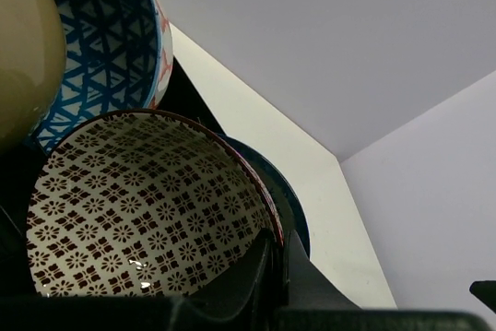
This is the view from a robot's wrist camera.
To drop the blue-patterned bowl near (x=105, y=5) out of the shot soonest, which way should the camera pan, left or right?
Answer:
right
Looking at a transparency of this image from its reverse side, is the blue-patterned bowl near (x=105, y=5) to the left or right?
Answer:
right
